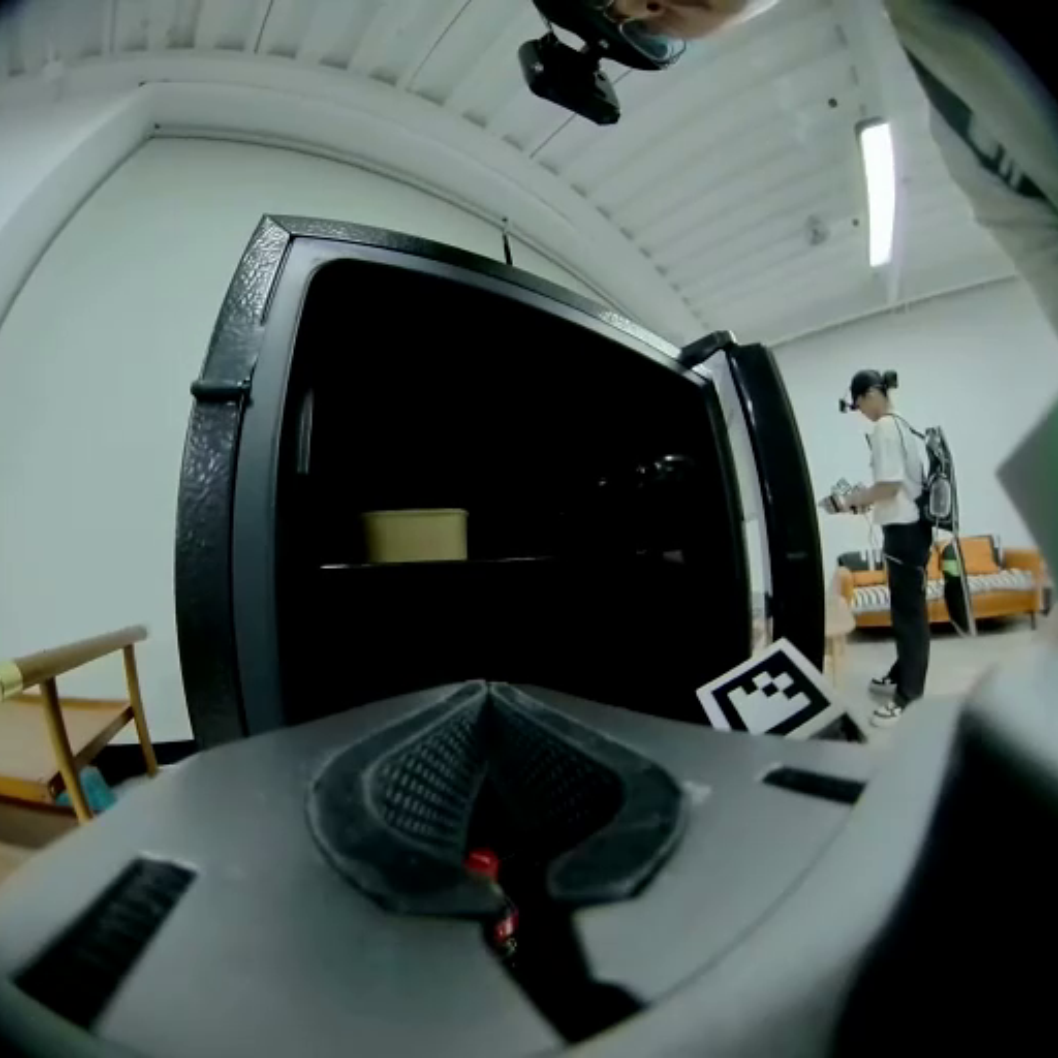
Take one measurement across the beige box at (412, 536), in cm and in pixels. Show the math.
True size ≈ 8.7 cm
Endpoints: (366, 536), (465, 536)
Size in the image = 465 - 366 = 99 px
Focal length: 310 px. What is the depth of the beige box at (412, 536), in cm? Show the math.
Depth = focal length × true size / size in the image = 310 × 8.7 / 99 = 27.2 cm
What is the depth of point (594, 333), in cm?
18.2
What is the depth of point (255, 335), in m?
0.09
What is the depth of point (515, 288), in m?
0.16
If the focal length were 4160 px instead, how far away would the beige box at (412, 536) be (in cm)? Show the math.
Depth = focal length × true size / size in the image = 4160 × 8.7 / 99 = 365.6 cm
